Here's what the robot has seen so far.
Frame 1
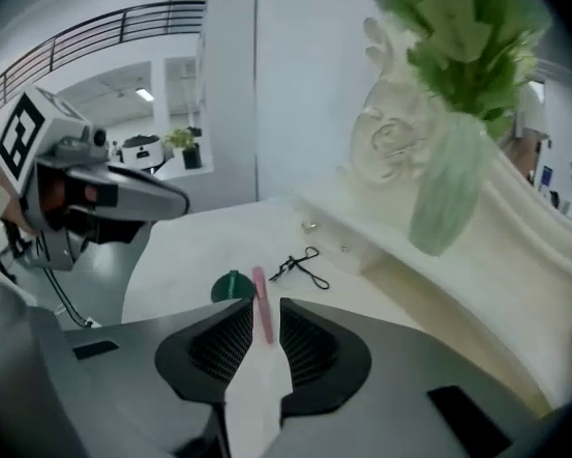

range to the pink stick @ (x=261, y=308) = 6.8 inches
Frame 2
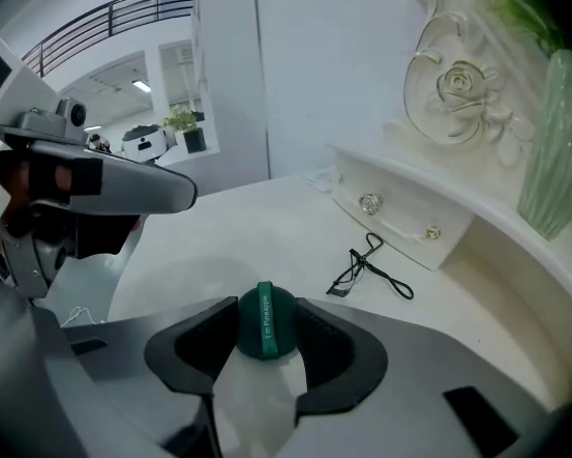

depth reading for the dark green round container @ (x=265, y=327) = 3.5 inches
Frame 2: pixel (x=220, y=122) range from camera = 22.8 inches
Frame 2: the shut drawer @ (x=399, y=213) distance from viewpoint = 5.6 inches
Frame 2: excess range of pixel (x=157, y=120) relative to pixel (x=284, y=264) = 58.6 inches
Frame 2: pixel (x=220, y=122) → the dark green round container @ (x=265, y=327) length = 30.7 inches
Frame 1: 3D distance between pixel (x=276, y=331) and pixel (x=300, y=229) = 7.4 inches
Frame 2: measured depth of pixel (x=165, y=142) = 56.6 inches
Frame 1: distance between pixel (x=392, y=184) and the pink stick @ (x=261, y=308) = 10.7 inches
